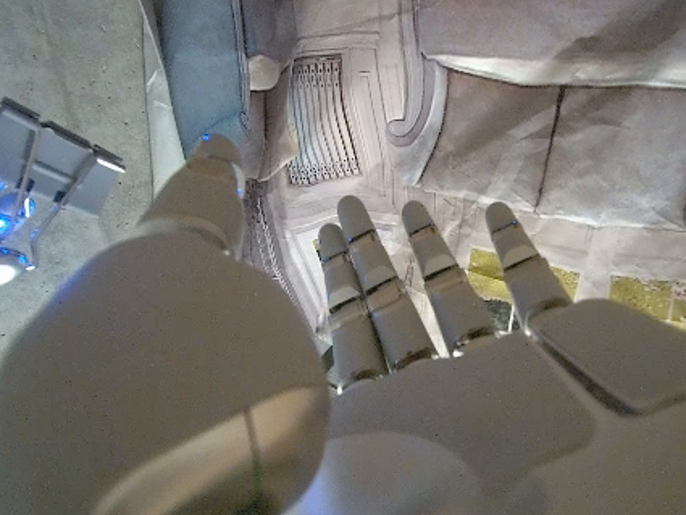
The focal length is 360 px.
Operator: how far is it the spot at pixel <294, 255> to the clamp seen at <44, 154>
I need it in centimeters. Tell me briefly.
Robot: ~57.5 cm
Operator: Between the spot at pixel <459, 297> and the spot at pixel <84, 163>, what's the distance? I need it in centimeters. Tell me briefly.
Robot: Around 20.9 cm.
Operator: So how far is the spot at pixel <643, 37> from the spot at pixel <341, 289>? I need it in centimeters. Tell me briefly.
Robot: Straight line: 46.7 cm.
